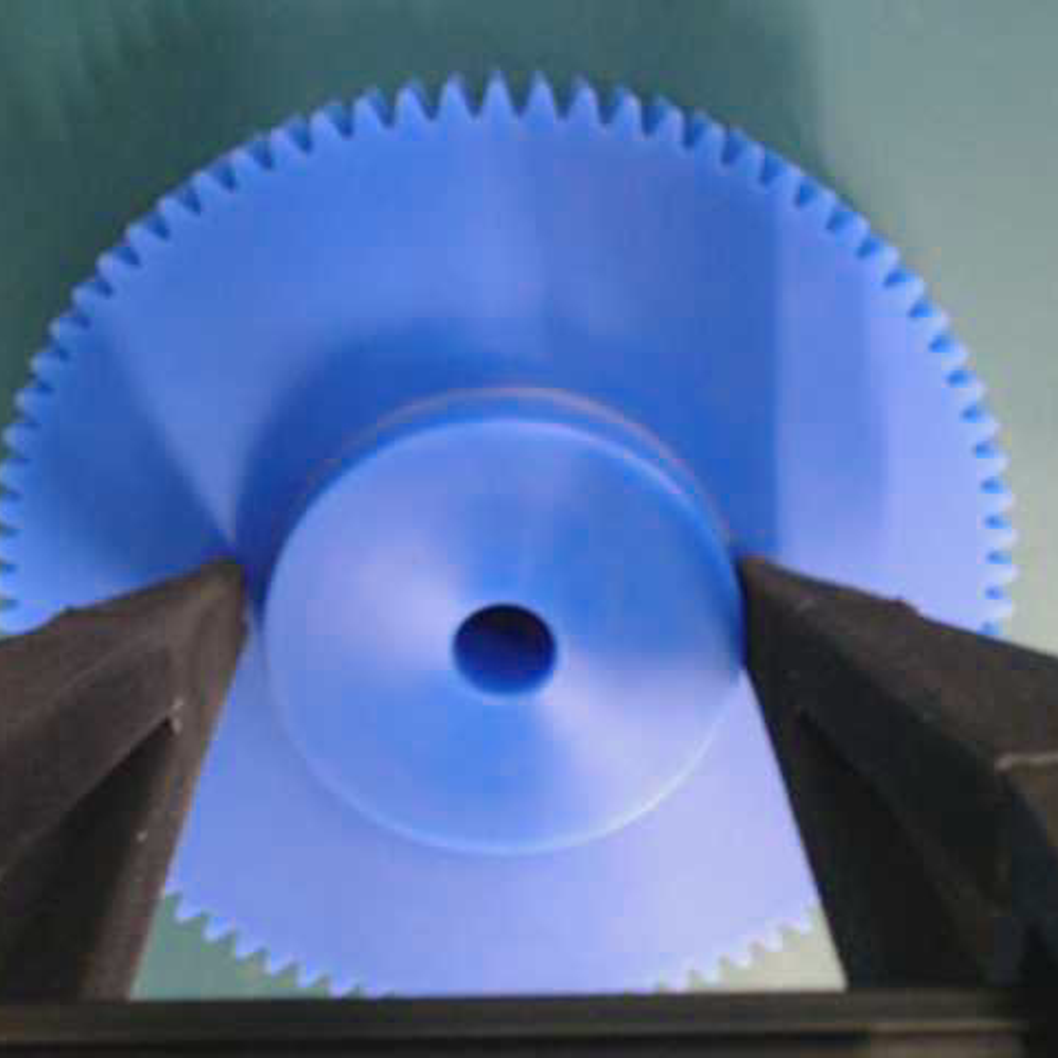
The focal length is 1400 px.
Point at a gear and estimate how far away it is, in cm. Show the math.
Location: (488, 364)
Edges: (228, 931), (744, 139)
Size in the image = √((744 - 228)² + (931 - 139)²) = 945 px
True size ≈ 12.4 cm
Distance = focal length · true size / size in the image = 1400 · 12.4 / 945 = 18.4 cm
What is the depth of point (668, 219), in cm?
16.3
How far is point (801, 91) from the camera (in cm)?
17.0
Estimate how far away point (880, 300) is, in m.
0.167
